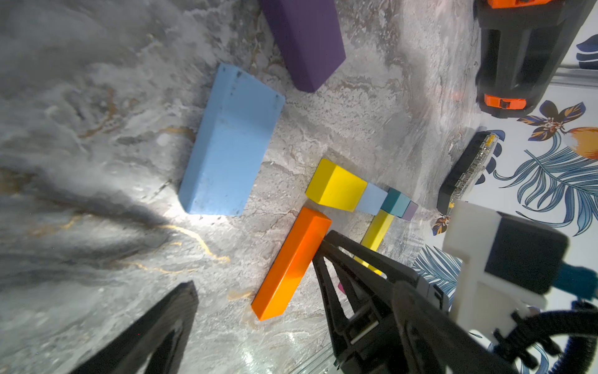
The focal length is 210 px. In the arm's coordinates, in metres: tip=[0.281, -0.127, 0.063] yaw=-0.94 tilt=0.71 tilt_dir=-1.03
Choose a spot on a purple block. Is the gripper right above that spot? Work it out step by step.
Purple block: at (304, 42)
Where the gripper would land: (238, 228)
Gap right in the picture ≈ 0.038 m
Gap up in the picture ≈ 0.092 m
Picture right, in the arm's axes = (cos(yaw), sin(yaw)) = (cos(-0.94), sin(-0.94)) = (0.590, -0.808)
Picture up, in the arm's axes = (-sin(yaw), cos(yaw)) = (0.808, 0.590)
Move = gap right × picture right + gap up × picture up = 0.038 × (0.590, -0.808) + 0.092 × (0.808, 0.590) = (0.097, 0.024) m
Target = tip + move = (0.281, -0.127) + (0.097, 0.024) = (0.378, -0.103) m
Distance to move = √(0.097² + 0.024²) = 0.100 m
Lined up (within 0.02 m)? 0.100 ≥ 0.02, so no
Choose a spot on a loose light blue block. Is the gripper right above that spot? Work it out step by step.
Loose light blue block: at (230, 142)
Where the gripper would land: (238, 228)
Gap right in the picture ≈ -0.003 m
Gap up in the picture ≈ 0.058 m
Picture right, in the arm's axes = (cos(yaw), sin(yaw)) = (cos(-0.94), sin(-0.94)) = (0.590, -0.808)
Picture up, in the arm's axes = (-sin(yaw), cos(yaw)) = (0.808, 0.590)
Move = gap right × picture right + gap up × picture up = -0.003 × (0.590, -0.808) + 0.058 × (0.808, 0.590) = (0.045, 0.037) m
Target = tip + move = (0.281, -0.127) + (0.045, 0.037) = (0.326, -0.090) m
Distance to move = √(0.045² + 0.037²) = 0.058 m
Lined up (within 0.02 m)? 0.058 ≥ 0.02, so no
